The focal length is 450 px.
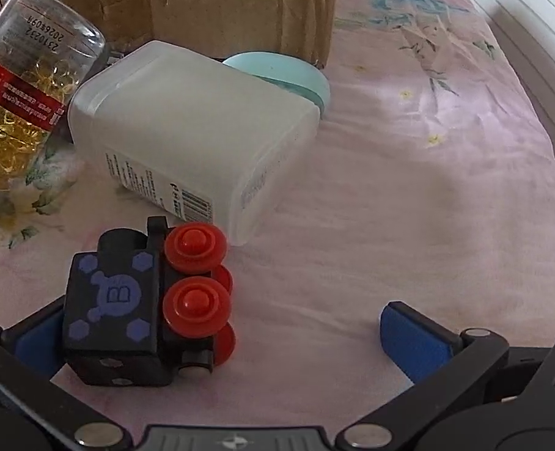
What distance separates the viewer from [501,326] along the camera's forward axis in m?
0.155

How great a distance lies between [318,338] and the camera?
0.495ft

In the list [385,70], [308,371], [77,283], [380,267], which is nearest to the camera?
[77,283]

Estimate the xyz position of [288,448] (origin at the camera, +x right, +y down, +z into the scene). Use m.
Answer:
(0.002, 0.031, 0.057)

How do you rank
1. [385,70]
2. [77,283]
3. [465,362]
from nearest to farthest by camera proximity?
[465,362]
[77,283]
[385,70]

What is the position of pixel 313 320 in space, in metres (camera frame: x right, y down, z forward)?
(0.013, 0.033, 0.155)

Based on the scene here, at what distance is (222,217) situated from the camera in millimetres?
153

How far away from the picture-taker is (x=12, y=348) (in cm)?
8.6

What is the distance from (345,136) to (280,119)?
0.063m

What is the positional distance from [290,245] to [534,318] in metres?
0.103

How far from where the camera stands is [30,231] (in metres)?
0.167

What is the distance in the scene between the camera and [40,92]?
144 millimetres

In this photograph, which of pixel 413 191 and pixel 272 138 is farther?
pixel 413 191

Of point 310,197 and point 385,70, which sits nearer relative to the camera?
point 310,197

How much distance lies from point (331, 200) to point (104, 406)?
0.389ft

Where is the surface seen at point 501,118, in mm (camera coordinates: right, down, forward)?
(129, -59, 233)

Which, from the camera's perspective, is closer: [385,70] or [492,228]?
[492,228]

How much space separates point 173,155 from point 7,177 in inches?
2.63

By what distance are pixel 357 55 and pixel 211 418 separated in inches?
8.85

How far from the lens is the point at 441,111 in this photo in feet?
0.771

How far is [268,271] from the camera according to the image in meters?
0.167

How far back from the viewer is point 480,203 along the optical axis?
0.192 m

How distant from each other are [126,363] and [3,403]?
45mm
